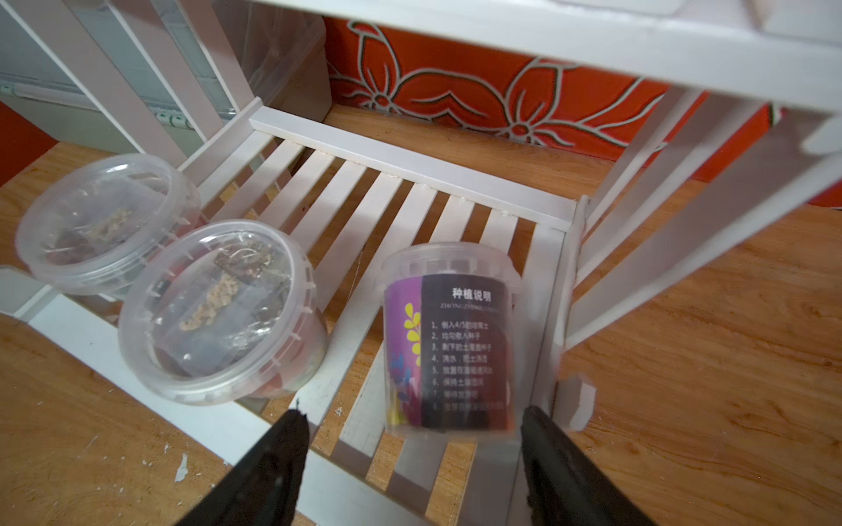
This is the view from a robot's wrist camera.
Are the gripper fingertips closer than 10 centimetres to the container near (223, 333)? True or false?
true

